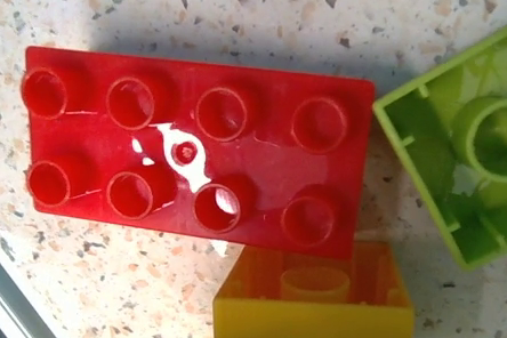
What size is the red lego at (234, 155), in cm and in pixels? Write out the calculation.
Physical size ≈ 6.1 cm
Edges: (31, 131), (362, 170)
Size in pixels = √((362 - 31)² + (170 - 131)²) = 333 px
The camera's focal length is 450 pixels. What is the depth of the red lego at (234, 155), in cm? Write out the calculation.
Distance = focal length × physical size / size in pixels = 450 × 6.1 / 333 = 8.2 cm
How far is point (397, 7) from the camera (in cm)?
8.6
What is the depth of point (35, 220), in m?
0.11
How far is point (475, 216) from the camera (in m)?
0.08
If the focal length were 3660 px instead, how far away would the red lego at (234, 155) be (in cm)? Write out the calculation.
Distance = focal length × physical size / size in pixels = 3660 × 6.1 / 333 = 67.0 cm
